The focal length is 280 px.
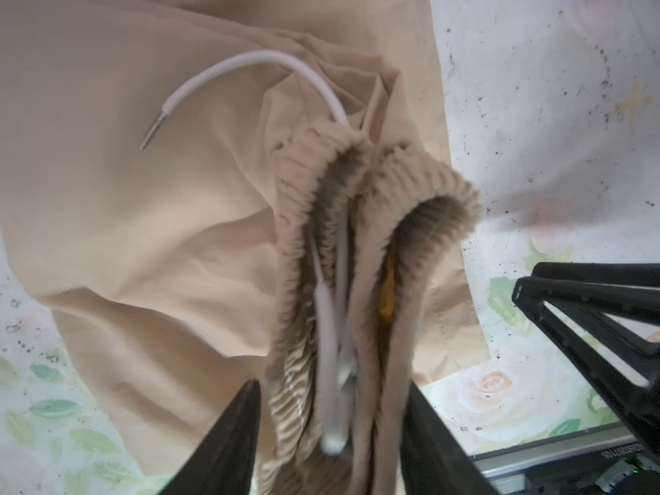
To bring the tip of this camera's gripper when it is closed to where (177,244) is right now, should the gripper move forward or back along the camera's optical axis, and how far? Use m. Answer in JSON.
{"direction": "forward", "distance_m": 0.071}

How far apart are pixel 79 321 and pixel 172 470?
111 millimetres

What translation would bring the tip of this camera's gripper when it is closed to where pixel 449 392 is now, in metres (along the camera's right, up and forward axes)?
(0.108, -0.073, 0.157)

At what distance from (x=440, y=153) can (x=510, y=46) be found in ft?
0.23

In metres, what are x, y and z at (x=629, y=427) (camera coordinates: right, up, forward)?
(0.130, -0.073, 0.123)

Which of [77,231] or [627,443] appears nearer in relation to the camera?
[77,231]

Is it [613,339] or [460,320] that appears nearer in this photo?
[613,339]

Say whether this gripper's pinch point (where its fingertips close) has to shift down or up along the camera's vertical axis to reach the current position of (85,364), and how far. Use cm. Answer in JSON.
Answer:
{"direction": "down", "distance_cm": 2.0}

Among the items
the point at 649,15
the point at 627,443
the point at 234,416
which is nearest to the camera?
the point at 234,416

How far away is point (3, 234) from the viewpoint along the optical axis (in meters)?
0.16

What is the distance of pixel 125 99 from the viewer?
0.514ft

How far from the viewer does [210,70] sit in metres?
0.15

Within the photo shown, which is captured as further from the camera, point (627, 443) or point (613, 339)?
point (627, 443)

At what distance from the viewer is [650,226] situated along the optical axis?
0.713 ft

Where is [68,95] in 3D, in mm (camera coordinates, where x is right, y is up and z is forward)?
(-149, 81, 155)

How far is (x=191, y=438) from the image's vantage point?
18.4 centimetres

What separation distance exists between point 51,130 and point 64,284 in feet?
0.27

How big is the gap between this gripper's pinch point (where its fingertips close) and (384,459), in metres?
0.02

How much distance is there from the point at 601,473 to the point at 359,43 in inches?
17.17

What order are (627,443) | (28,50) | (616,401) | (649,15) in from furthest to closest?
(627,443)
(649,15)
(28,50)
(616,401)

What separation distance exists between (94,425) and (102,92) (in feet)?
0.79

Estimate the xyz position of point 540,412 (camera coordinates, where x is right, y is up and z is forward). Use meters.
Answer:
(0.202, -0.147, 0.270)

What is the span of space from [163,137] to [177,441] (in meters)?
0.18

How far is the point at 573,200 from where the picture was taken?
205 mm

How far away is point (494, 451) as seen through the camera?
0.28m

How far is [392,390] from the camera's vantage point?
0.08 metres

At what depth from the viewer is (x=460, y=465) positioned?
6.2 cm
